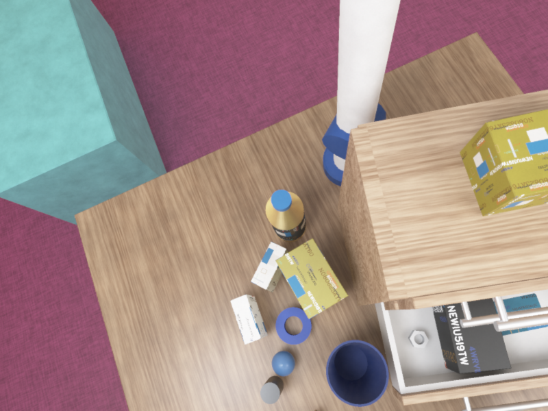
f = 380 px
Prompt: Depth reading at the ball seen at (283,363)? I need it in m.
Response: The ball seen at (283,363) sits about 0.619 m away.

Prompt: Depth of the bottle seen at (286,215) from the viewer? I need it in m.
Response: The bottle seen at (286,215) sits about 0.570 m away.

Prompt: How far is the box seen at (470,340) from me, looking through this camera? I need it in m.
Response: The camera is 0.556 m from the box seen at (470,340).

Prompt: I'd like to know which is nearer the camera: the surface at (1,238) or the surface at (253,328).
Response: The closer one is the surface at (253,328).

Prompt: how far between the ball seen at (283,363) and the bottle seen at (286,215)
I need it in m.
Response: Looks like 0.249 m.

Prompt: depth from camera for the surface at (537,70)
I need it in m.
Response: It's about 1.548 m away.

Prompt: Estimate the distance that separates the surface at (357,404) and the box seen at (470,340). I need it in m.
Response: I get 0.193 m.

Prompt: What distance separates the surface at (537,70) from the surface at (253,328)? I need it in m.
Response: That's roughly 1.646 m.

